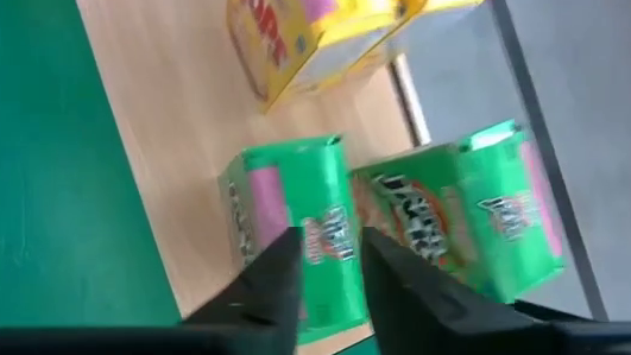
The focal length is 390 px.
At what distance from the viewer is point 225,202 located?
0.252 metres

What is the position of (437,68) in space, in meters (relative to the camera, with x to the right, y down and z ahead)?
(0.424, -0.379, 1.351)

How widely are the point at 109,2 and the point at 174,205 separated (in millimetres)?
137

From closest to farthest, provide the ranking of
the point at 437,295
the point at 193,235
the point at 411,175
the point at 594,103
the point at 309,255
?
the point at 437,295 → the point at 309,255 → the point at 411,175 → the point at 193,235 → the point at 594,103

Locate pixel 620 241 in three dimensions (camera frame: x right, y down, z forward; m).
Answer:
(1.206, 0.254, 1.536)

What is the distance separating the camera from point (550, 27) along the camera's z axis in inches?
60.15

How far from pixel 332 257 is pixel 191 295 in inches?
5.47

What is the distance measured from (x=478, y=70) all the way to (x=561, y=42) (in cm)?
43.1

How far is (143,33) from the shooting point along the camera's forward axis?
0.246 meters

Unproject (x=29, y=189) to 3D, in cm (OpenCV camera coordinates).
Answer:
(-19.6, 0.8, 25.4)

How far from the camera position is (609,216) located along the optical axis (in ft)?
5.013

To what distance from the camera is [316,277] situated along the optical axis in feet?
0.448

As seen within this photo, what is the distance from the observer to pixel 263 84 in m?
0.236

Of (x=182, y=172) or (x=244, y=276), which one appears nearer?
(x=244, y=276)

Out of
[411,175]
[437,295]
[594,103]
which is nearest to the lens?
[437,295]

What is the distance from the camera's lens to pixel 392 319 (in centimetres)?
8.0

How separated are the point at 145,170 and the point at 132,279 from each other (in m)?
0.086

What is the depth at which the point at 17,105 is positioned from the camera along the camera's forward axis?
257 mm

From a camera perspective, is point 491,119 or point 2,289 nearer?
point 2,289

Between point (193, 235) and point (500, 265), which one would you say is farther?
point (193, 235)

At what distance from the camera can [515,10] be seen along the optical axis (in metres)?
1.483

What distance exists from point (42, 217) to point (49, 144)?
0.051 m

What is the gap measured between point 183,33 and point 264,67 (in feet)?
0.248
